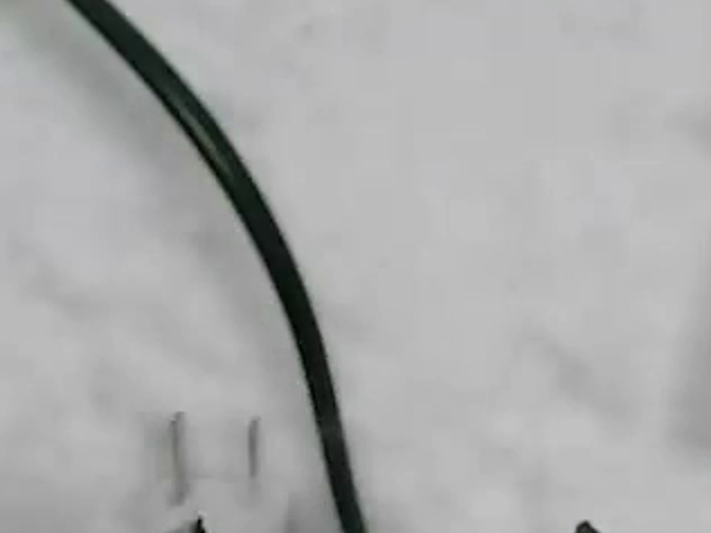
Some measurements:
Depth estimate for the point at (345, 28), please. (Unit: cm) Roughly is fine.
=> 15
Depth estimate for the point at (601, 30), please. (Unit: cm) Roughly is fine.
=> 15
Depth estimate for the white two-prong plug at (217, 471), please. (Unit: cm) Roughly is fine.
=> 17
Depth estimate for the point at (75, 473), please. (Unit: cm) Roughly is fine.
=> 17
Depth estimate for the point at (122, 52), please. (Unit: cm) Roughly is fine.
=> 14
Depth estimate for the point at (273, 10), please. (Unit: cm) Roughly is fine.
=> 15
